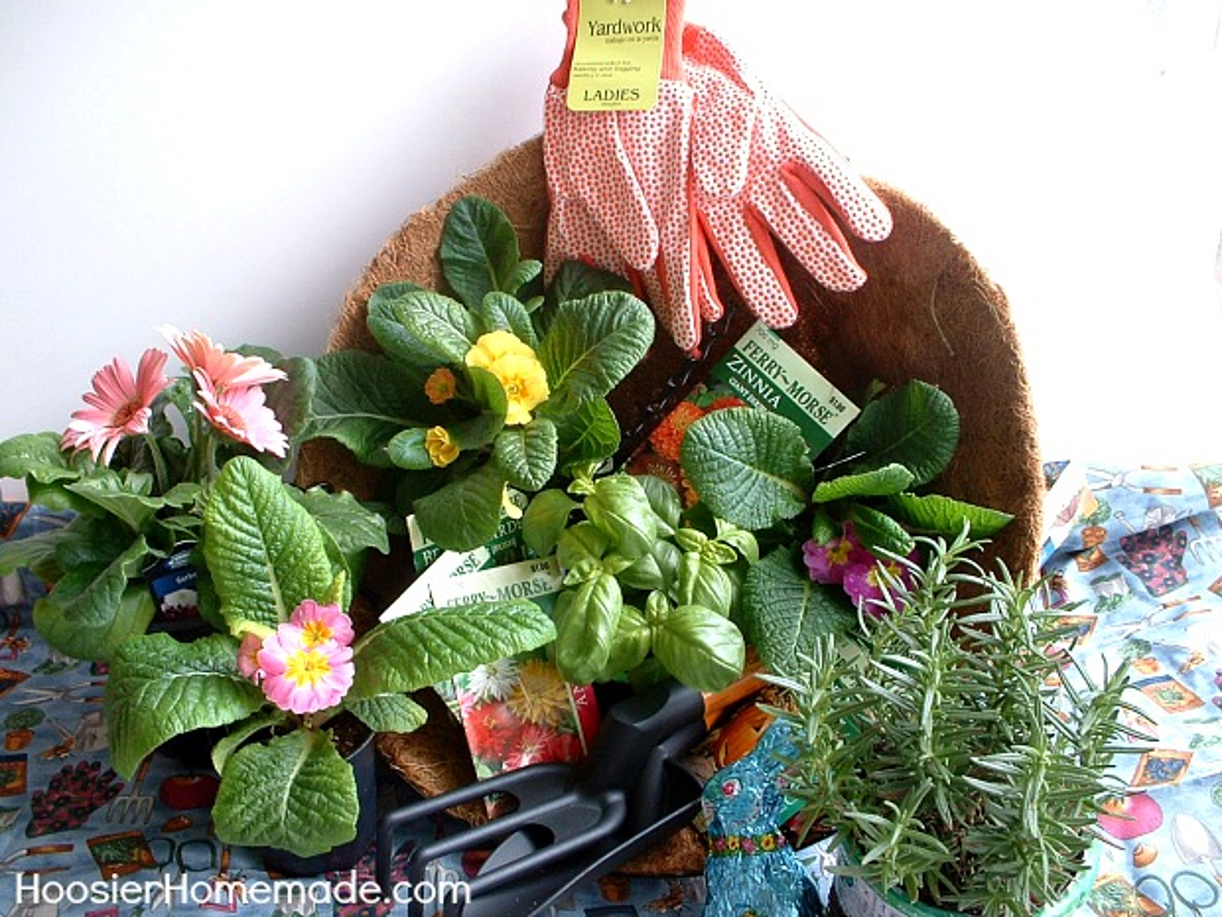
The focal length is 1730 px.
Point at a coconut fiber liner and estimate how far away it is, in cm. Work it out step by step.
Pixel: (832, 334)
Opposite edges: (306, 482), (1016, 334)
Apparent size = √((1016 - 306)² + (482 - 334)²) = 725 px
Real size ≈ 36.2 cm
Depth = focal length · real size / apparent size = 1730 · 36.2 / 725 = 86.4 cm
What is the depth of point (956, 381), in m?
0.86
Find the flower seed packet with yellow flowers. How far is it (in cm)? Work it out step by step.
Pixel: (519, 683)
Opposite edges: (497, 566), (535, 762)
Apparent size = √((535 - 497)² + (762 - 566)²) = 200 px
Real size ≈ 9.6 cm
Depth = focal length · real size / apparent size = 1730 · 9.6 / 200 = 83.0 cm
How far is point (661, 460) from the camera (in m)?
0.91
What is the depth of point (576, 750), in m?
0.84
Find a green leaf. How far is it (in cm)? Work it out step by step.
Pixel: (444, 643)
Opposite edges: (357, 669), (548, 618)
Apparent size = √((548 - 357)² + (669 - 618)²) = 198 px
Real size ≈ 8.5 cm
Depth = focal length · real size / apparent size = 1730 · 8.5 / 198 = 74.3 cm
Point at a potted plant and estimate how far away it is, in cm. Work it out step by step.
Pixel: (290, 671)
Opposite edges: (117, 770), (523, 600)
Apparent size = √((523 - 117)² + (770 - 600)²) = 440 px
Real size ≈ 18.9 cm
Depth = focal length · real size / apparent size = 1730 · 18.9 / 440 = 74.3 cm
